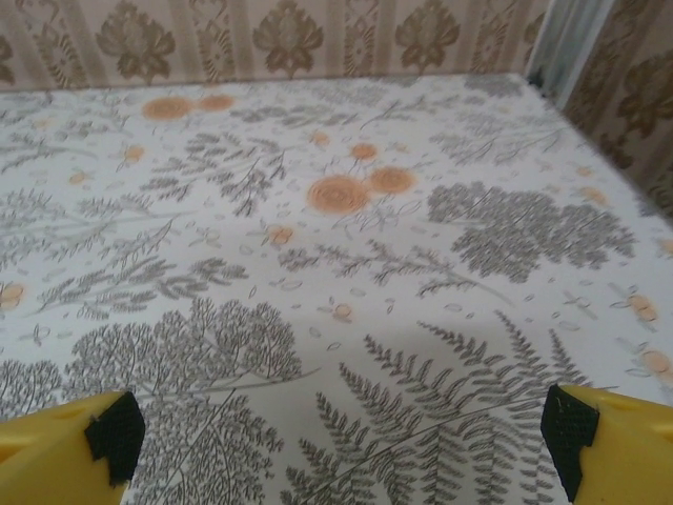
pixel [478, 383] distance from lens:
19.2 cm
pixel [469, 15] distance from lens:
41.0 cm
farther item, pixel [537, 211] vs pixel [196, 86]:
Pixel [196, 86]
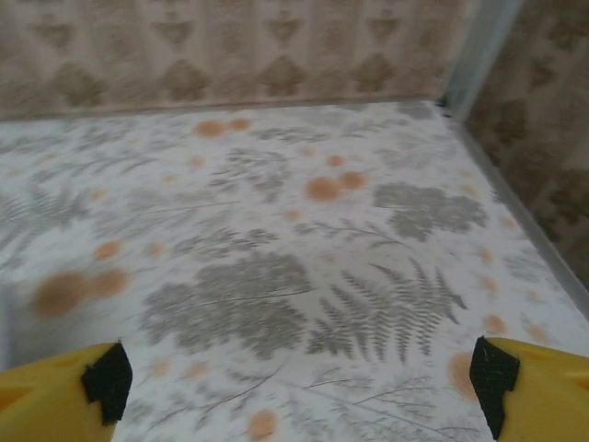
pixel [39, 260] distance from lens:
34.0 cm
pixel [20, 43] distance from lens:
43.4 cm
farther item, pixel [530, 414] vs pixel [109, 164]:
Pixel [109, 164]
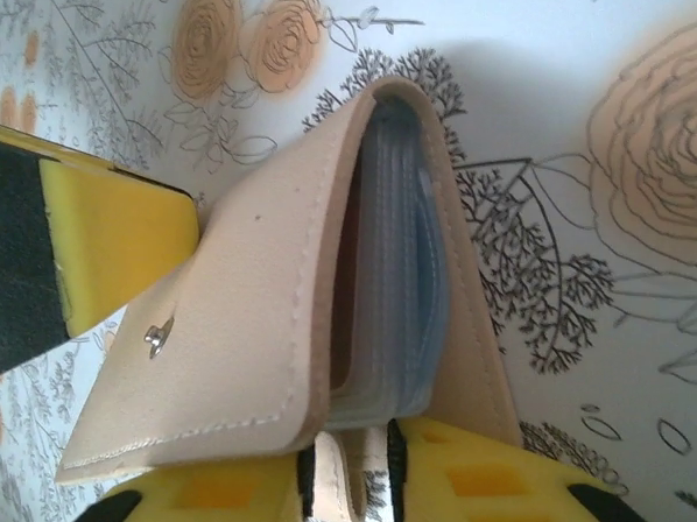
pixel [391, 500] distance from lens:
10.2 cm
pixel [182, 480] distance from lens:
6.6 cm
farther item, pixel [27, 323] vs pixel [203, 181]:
Pixel [203, 181]
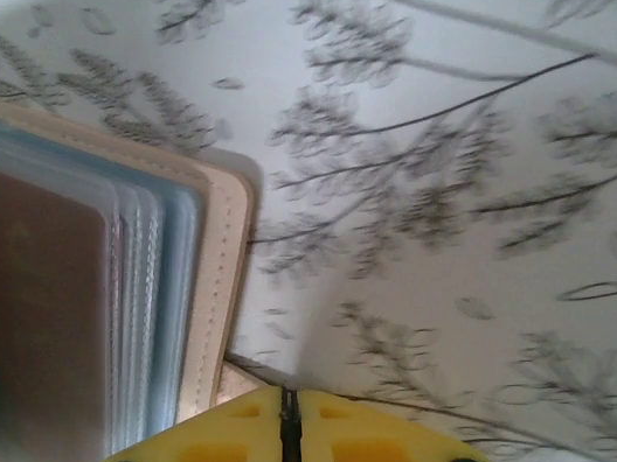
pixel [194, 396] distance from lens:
10.1 cm
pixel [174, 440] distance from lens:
6.8 cm
